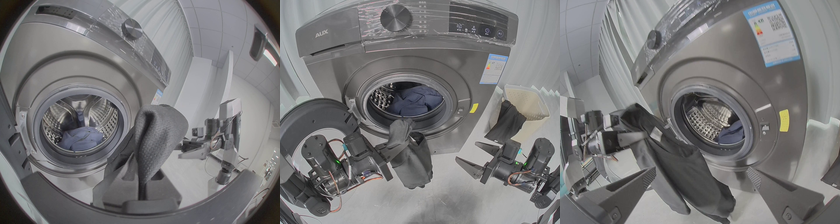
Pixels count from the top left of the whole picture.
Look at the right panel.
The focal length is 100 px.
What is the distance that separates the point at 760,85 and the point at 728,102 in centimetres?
8.6

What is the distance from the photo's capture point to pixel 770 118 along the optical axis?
198 mm

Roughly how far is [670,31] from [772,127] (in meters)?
0.341

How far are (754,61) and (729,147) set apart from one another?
0.352 meters

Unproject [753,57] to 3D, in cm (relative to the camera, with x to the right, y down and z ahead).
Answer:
(9.6, -10.0, 15.3)

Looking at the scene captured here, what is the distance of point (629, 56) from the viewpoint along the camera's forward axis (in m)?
1.198

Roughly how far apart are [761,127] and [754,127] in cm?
2.0

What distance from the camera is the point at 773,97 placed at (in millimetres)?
173

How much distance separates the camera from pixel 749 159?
0.295m

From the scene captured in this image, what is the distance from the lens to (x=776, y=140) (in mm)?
211

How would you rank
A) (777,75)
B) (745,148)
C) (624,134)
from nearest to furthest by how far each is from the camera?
(777,75) → (624,134) → (745,148)

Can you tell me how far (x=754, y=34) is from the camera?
13.1 centimetres

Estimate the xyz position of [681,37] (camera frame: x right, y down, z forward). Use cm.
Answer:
(-4.2, -17.6, 20.1)

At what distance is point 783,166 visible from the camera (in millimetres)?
226

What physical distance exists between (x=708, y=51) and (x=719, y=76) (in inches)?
2.34

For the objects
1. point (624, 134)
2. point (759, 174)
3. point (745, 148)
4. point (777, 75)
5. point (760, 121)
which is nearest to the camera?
point (759, 174)

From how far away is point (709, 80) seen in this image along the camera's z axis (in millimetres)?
241

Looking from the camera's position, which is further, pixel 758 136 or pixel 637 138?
pixel 758 136

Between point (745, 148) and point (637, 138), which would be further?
point (745, 148)

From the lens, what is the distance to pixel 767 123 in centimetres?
20.8

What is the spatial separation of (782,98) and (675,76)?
28.5cm

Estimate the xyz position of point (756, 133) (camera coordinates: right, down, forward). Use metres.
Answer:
(0.152, 0.057, 0.238)

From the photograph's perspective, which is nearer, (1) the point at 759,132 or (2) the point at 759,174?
(2) the point at 759,174
